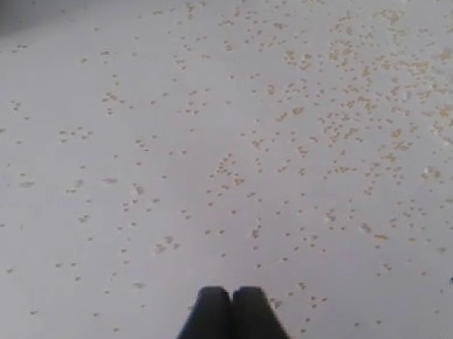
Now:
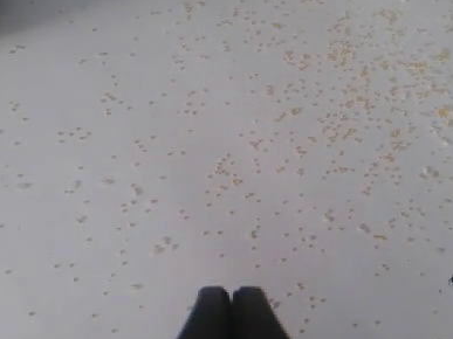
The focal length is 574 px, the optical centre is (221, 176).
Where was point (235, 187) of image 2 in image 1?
[237, 187]
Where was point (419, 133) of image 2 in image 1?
[420, 133]
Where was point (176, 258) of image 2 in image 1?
[177, 258]
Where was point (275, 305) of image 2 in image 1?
[276, 305]
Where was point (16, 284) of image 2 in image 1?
[18, 283]
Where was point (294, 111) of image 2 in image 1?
[295, 111]
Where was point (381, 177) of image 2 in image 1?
[382, 176]
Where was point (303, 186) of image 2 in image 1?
[305, 186]
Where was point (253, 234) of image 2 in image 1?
[254, 233]
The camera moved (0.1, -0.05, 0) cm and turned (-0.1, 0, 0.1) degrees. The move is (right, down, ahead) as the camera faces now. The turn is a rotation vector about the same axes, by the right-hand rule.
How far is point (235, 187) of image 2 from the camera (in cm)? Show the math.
Match in image 1: (237, 187)
Lens distortion: small
Without the rotation = (237, 187) rotated by (0.1, 0, -0.1) degrees = (237, 186)
Shift in x = 237 - 235 = 2 px, too small to triangulate
Depth by eye: about 30.2 cm
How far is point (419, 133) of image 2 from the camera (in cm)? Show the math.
Match in image 1: (420, 133)
Lens distortion: small
Without the rotation = (420, 133) rotated by (0.1, 0, -0.1) degrees = (420, 132)
Shift in x = 420 - 419 = 1 px, too small to triangulate
Depth by eye: about 32.3 cm
